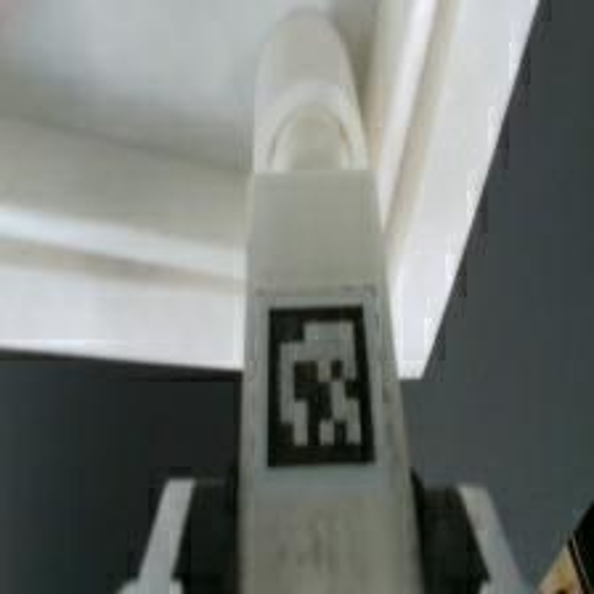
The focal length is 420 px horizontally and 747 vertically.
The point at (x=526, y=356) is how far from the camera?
20.4 cm
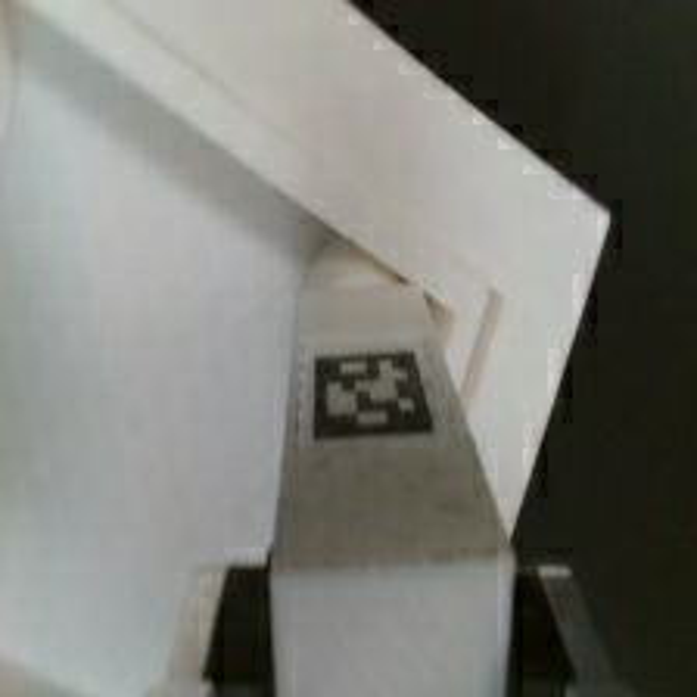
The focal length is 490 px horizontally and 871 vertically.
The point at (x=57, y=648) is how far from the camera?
16.9 cm
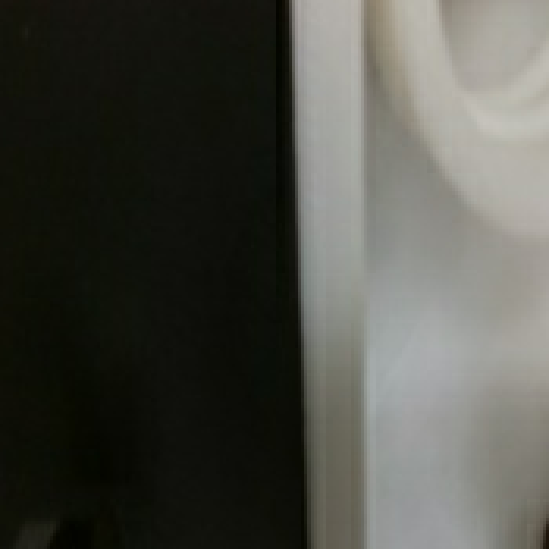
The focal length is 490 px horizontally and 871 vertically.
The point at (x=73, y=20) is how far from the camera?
7.4 cm
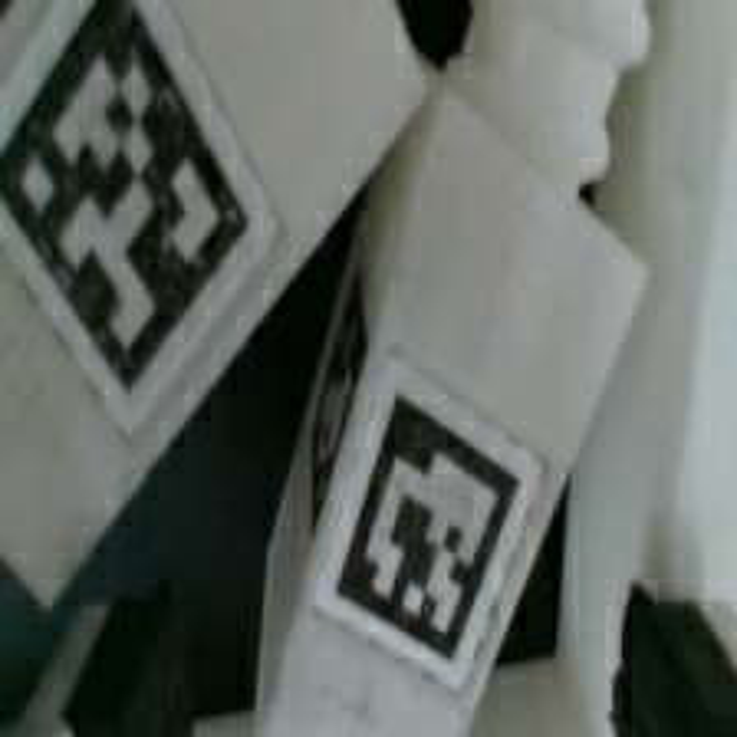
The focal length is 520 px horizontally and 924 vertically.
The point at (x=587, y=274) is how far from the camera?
6.6 cm
